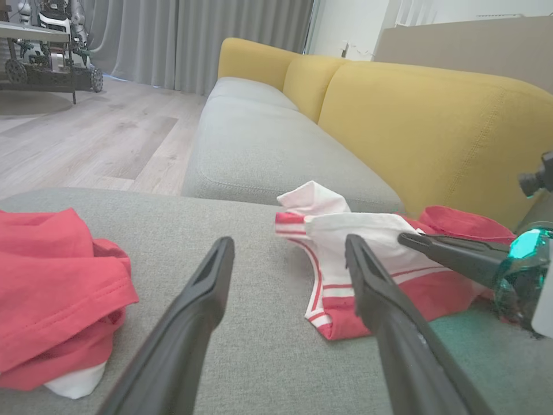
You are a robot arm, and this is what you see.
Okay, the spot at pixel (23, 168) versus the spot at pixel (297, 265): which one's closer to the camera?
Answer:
the spot at pixel (297, 265)
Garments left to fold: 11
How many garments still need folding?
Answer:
There are 11 garments left to fold.
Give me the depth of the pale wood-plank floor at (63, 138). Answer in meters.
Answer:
1.46m
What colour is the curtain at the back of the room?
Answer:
The curtain is grey.
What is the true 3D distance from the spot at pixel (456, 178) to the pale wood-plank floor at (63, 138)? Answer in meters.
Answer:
1.73m
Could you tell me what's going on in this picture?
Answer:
Dark gripper fingers reach over a sofa where red and white garments are lying, with another gripper touching one of them at the right.
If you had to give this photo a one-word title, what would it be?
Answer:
Laundry
